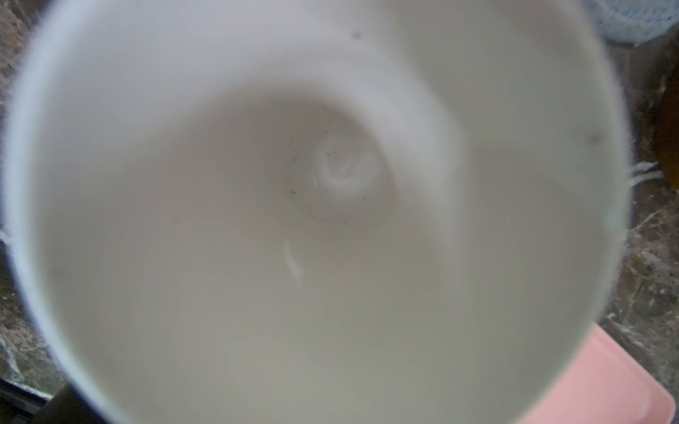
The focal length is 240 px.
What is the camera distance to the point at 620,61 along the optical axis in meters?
0.126

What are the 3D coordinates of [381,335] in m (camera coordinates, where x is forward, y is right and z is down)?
(0.081, 0.014, 0.040)

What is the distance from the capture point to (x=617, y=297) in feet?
0.555

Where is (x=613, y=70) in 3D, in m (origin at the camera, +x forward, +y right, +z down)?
(0.126, 0.145, -0.070)

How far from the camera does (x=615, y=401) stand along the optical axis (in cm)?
19.4

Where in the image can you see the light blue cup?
(331, 220)

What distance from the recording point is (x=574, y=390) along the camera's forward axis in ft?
0.621

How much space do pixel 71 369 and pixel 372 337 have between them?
74mm

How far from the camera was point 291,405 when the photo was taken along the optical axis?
6.0 centimetres

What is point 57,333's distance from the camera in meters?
0.049

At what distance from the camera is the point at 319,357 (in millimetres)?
74

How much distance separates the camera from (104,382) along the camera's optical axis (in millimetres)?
50
